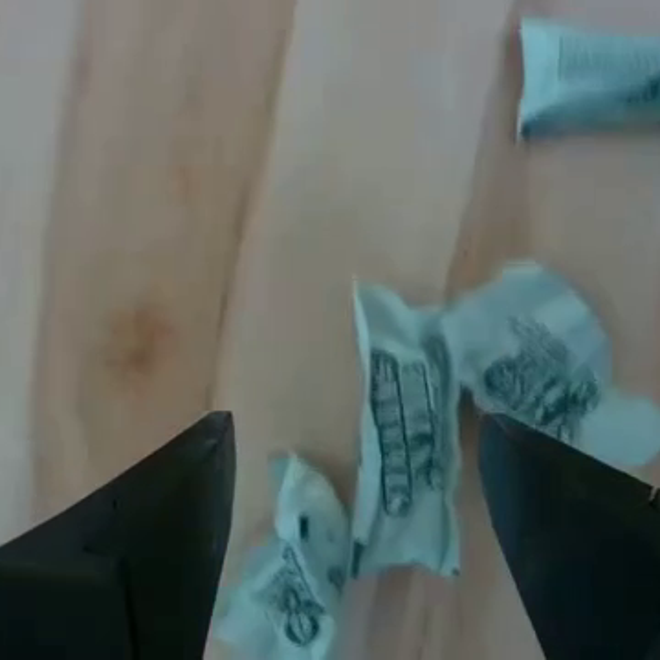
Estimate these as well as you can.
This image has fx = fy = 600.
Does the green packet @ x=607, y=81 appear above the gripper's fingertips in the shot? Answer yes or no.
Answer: yes
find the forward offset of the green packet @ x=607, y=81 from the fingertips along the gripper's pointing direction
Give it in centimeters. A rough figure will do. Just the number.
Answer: 3
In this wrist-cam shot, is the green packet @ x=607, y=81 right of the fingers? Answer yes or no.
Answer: yes
